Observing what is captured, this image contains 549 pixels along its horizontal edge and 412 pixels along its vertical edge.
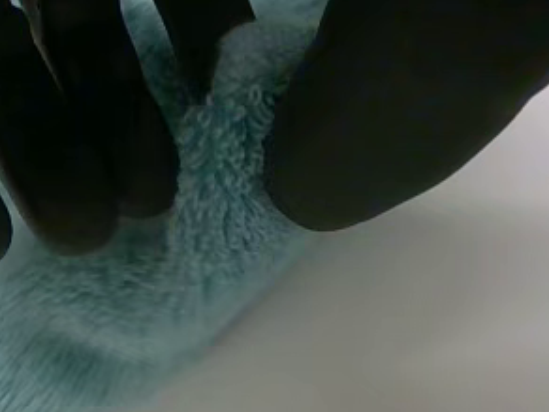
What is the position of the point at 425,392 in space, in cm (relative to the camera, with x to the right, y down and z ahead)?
(2.3, 2.9, 11.7)

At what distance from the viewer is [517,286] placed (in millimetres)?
119

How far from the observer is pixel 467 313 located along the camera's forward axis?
0.120m

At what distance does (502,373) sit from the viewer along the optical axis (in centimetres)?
11.4

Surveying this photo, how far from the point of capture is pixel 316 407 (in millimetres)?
124

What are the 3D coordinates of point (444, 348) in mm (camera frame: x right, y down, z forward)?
(26, 22, 119)

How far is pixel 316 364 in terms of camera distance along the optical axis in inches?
5.00

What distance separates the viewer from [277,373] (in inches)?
5.10

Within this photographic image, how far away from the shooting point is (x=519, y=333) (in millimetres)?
115

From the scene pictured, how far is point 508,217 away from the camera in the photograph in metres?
0.125

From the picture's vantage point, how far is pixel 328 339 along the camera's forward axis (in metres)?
0.128
